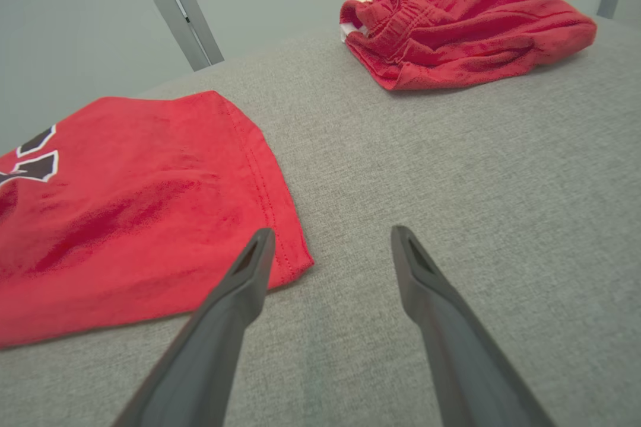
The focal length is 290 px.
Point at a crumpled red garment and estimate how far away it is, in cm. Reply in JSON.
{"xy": [464, 35], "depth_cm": 20.1}
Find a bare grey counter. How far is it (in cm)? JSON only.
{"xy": [535, 207], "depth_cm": 14.0}
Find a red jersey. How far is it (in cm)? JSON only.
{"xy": [120, 196], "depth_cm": 15.9}
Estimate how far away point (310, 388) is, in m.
0.117
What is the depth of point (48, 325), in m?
0.147
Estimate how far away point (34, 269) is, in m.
0.155
